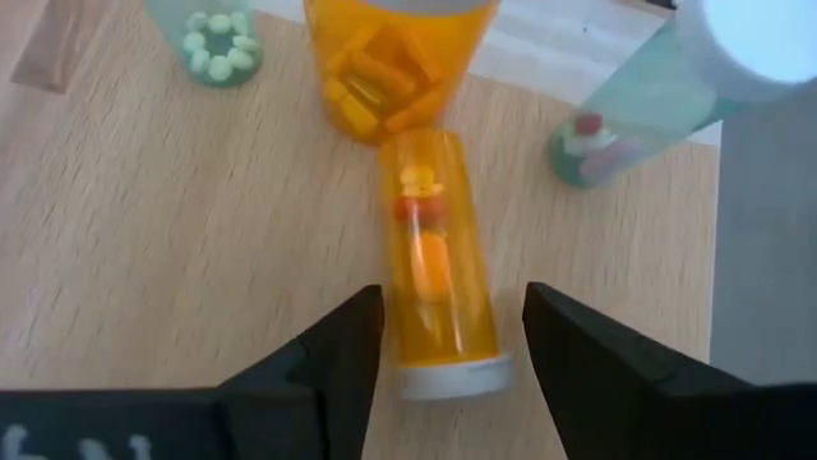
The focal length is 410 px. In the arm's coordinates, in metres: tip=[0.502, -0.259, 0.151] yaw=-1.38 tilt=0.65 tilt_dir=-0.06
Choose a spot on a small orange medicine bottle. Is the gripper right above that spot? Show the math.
Small orange medicine bottle: pixel (452, 362)
Spot straight below the gripper: (454, 302)
Gap right in the picture ≈ -0.005 m
Gap up in the picture ≈ -0.014 m
Picture right, in the arm's axes = (cos(yaw), sin(yaw)) = (cos(-1.38), sin(-1.38)) = (0.190, -0.982)
Picture up, in the arm's axes = (-sin(yaw), cos(yaw)) = (0.982, 0.190)
Move = gap right * picture right + gap up * picture up = -0.005 * (0.190, -0.982) + (-0.014) * (0.982, 0.190) = (-0.015, 0.002) m
Target = tip + move = (0.502, -0.259) + (-0.015, 0.002) = (0.487, -0.257) m
Length of the move = sqrt((-0.015)^2 + 0.002^2) = 0.015 m
Lined up (within 0.02 m)? 0.015 < 0.02, so yes
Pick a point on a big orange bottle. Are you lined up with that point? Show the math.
Big orange bottle: pixel (410, 83)
Spot straight below the gripper: (454, 302)
Gap right in the picture ≈ -0.018 m
Gap up in the picture ≈ 0.042 m
Picture right, in the arm's axes = (cos(yaw), sin(yaw)) = (cos(-1.38), sin(-1.38)) = (0.190, -0.982)
Picture up, in the arm's axes = (-sin(yaw), cos(yaw)) = (0.982, 0.190)
Move = gap right * picture right + gap up * picture up = -0.018 * (0.190, -0.982) + 0.042 * (0.982, 0.190) = (0.038, 0.026) m
Target = tip + move = (0.502, -0.259) + (0.038, 0.026) = (0.540, -0.233) m
Length of the move = sqrt(0.038^2 + 0.026^2) = 0.046 m
Lined up (within 0.02 m)? 0.046 >= 0.02, so no
